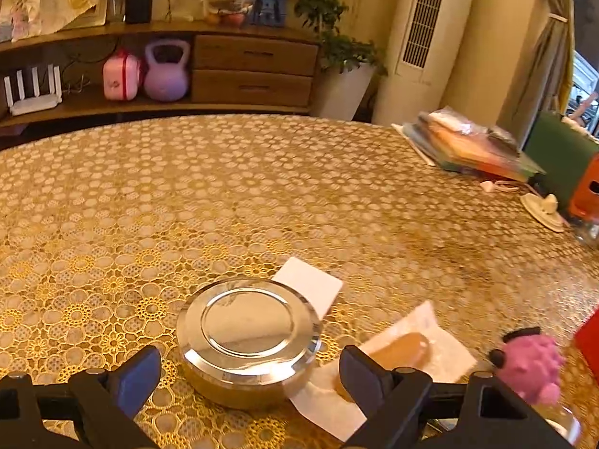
If the white card @ (310,282) got shoved away from the purple spiky toy, would it move to the right from the camera's view?
A. no
B. yes
=> A. no
In the picture, if the white paper wrapper slid a little to the right, would the sideways gap between the white paper wrapper and the purple spiky toy widen?
A. yes
B. no
=> B. no
From the camera's view, is it untrue that the white paper wrapper is not to the right of the white card @ (310,282)?
A. no
B. yes
=> B. yes
To put the sausage-shaped bun dead centre, is aiming the camera a bit more to the right the correct fix?
A. no
B. yes
=> B. yes
